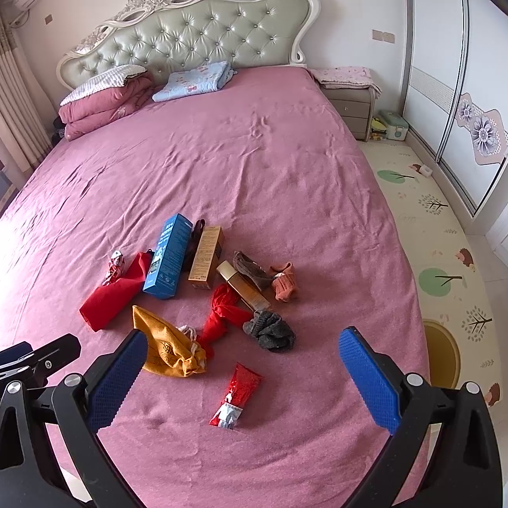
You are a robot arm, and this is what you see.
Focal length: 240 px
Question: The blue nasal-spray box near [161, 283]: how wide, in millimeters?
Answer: Close to 60 mm.

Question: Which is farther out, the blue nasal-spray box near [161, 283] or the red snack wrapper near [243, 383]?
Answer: Probably the blue nasal-spray box.

